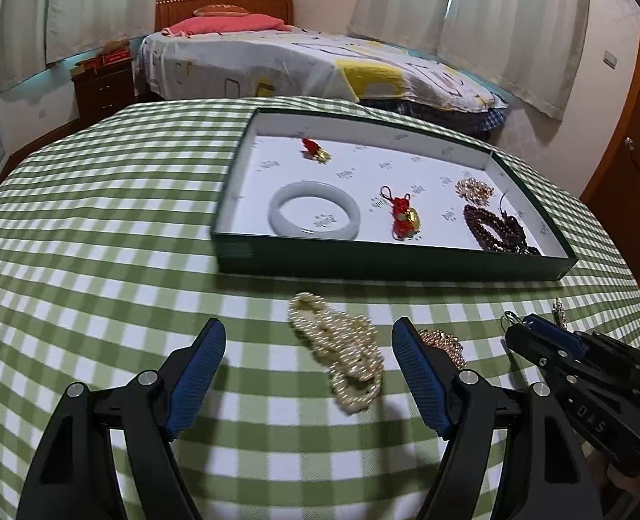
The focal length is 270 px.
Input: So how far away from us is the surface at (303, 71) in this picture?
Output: about 482 mm
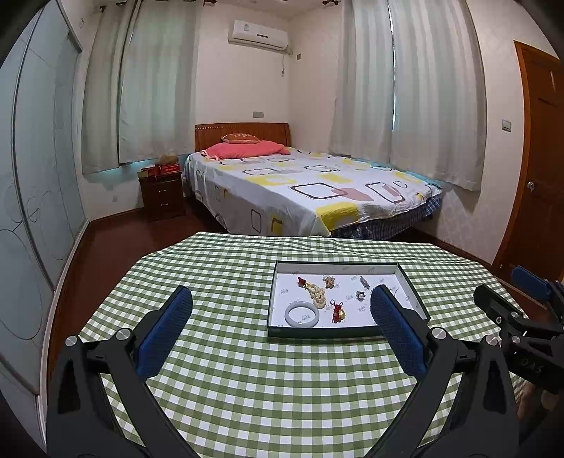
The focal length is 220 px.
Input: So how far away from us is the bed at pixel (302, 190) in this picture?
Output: about 969 mm
